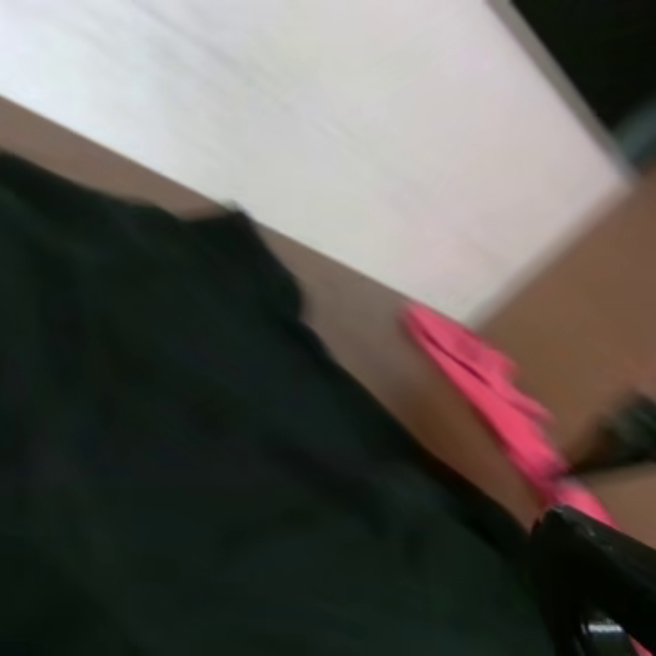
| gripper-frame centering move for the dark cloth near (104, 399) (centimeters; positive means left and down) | +9, +12 |
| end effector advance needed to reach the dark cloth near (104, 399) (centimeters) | 22 |
